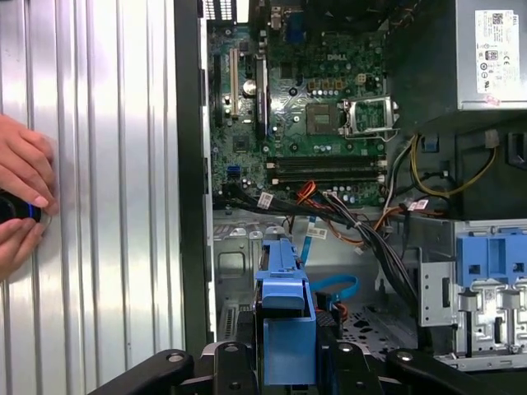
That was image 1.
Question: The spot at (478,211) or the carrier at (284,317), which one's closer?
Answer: The carrier at (284,317).

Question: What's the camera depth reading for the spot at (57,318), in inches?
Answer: ~17 inches.

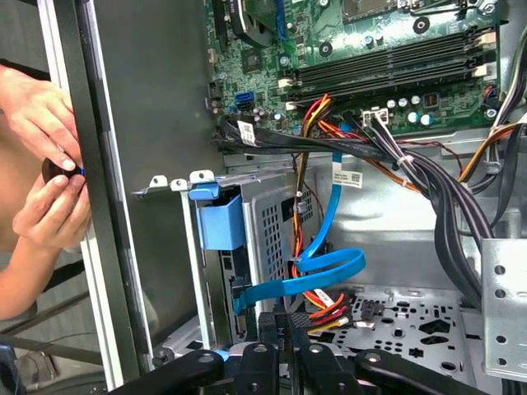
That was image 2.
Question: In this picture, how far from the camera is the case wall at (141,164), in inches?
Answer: ~9 inches.

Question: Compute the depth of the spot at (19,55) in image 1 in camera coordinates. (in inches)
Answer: ~17 inches.

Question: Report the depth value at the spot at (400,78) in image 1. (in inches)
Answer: ~16 inches.

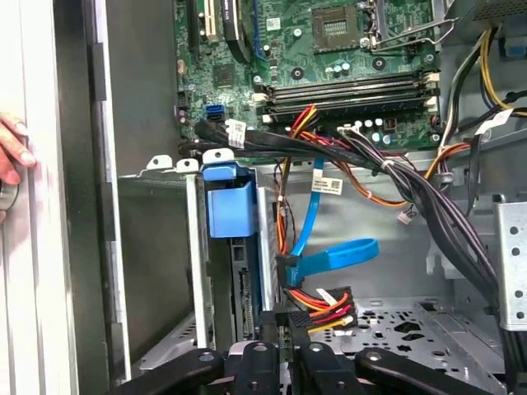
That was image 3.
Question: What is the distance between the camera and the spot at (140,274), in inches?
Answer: ~9 inches.

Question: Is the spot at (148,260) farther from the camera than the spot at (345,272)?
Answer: No.

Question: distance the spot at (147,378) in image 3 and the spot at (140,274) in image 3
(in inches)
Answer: ~6 inches.

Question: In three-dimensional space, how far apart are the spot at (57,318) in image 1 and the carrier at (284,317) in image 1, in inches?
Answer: ~17 inches.

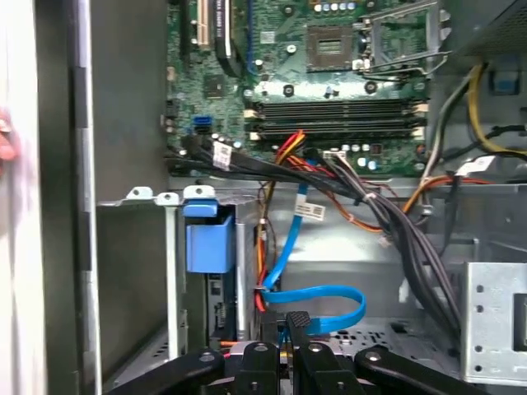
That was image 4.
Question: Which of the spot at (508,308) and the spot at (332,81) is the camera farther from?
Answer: The spot at (332,81).

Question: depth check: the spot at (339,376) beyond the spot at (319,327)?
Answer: No.

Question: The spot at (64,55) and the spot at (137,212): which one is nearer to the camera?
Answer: The spot at (64,55).

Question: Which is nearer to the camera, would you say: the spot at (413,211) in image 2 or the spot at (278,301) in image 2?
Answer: The spot at (278,301) in image 2.

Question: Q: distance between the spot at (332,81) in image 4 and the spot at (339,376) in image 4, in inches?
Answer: ~11 inches.

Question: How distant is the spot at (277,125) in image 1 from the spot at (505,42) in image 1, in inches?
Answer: ~10 inches.

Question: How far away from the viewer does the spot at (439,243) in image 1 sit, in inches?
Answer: ~13 inches.

